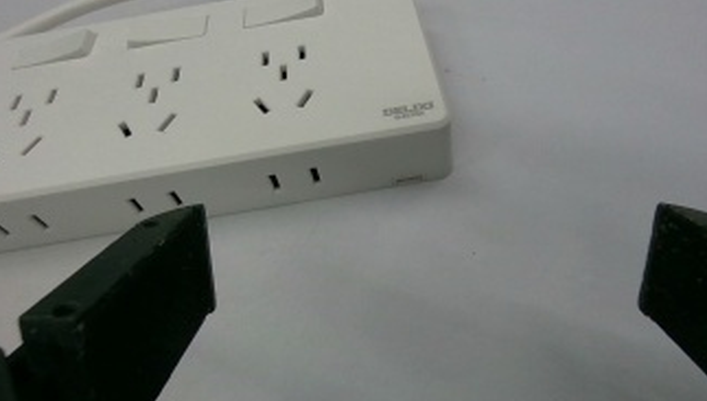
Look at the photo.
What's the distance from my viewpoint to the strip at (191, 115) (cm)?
Roughly 15.3 centimetres
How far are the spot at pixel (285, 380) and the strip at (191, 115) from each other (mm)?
Roughly 85 millimetres
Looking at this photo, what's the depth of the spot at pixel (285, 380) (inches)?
Roughly 4.9 inches
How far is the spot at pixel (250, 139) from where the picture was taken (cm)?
Roughly 14.3 centimetres
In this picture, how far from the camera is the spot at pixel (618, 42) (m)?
Roughly 0.176 metres
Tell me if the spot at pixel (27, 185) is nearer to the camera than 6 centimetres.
Nope
